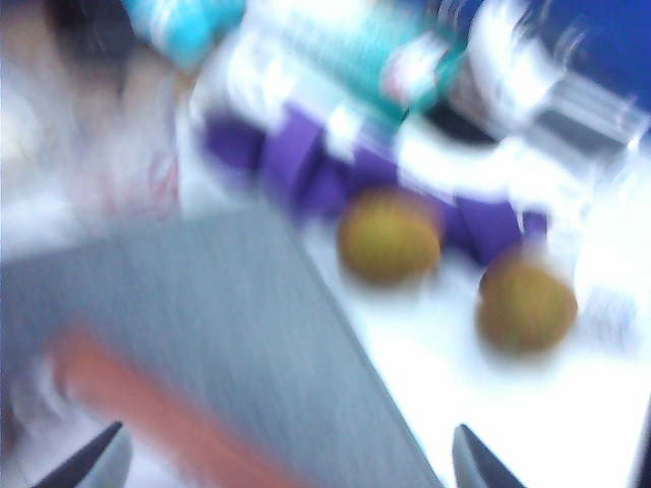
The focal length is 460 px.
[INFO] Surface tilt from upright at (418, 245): 59°
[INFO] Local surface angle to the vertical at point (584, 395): 90°
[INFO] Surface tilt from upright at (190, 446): 88°
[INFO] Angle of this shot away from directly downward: 42°
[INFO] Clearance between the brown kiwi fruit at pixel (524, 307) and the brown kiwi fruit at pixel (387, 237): 36 millimeters
